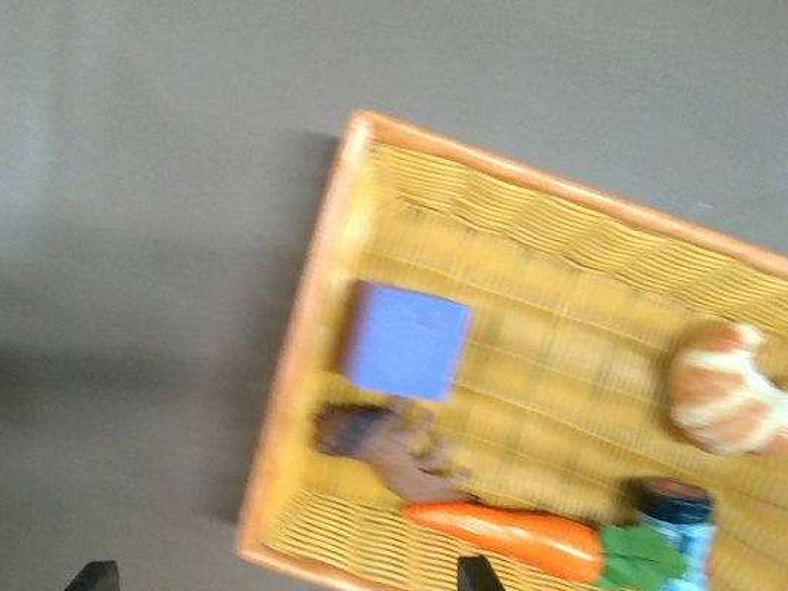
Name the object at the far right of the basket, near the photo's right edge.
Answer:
a croissant or bread roll
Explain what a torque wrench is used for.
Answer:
A torque wrench is used to tighten a bolt or nut to a set torque.
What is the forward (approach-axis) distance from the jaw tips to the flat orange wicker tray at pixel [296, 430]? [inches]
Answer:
8.4 inches
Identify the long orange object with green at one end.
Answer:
It is a carrot, probably a toy one.
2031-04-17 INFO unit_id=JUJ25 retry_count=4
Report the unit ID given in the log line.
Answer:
JUJ25
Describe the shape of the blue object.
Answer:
a block with square faces
